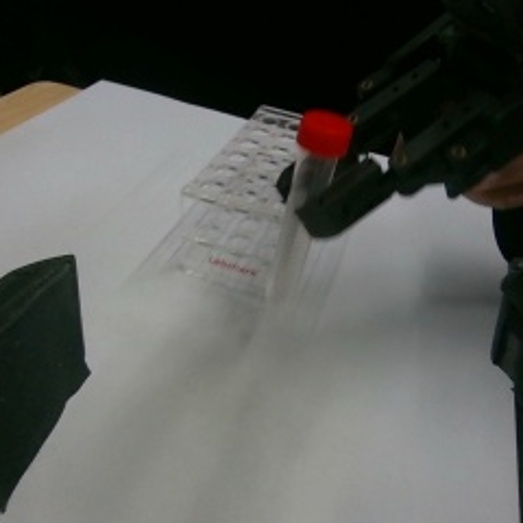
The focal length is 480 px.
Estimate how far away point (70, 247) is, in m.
0.368
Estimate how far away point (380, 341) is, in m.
0.327
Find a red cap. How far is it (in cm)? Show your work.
Pixel: (325, 127)
Edges: (301, 126), (349, 140)
Size in pixels = √((349 − 301)² + (140 − 126)²) = 50 px
Real size ≈ 2.0 cm
Distance = focal length × real size / size in pixels = 480 × 2.0 / 50 = 19.2 cm
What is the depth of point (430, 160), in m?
0.188
